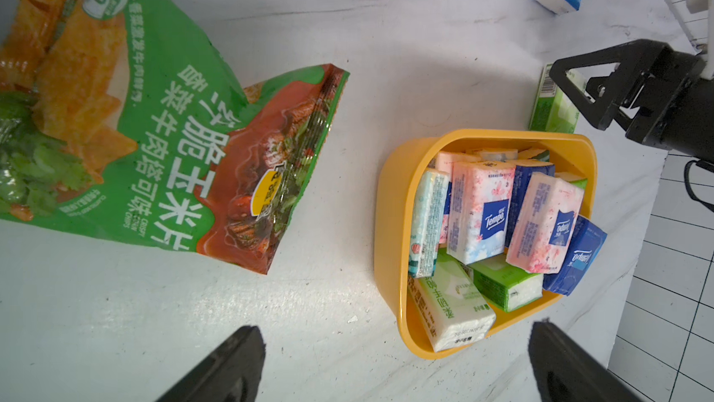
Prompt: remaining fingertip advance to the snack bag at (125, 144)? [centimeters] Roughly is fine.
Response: 5 centimeters.

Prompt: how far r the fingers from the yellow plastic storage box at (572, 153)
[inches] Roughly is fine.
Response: 11 inches.

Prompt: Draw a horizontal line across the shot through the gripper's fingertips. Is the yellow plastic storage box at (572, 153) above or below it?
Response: Above.

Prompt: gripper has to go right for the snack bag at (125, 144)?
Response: No.

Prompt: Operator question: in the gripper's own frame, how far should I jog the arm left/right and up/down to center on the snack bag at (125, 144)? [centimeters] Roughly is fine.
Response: Left 11 centimeters / up 5 centimeters.

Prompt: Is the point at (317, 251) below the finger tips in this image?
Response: No.

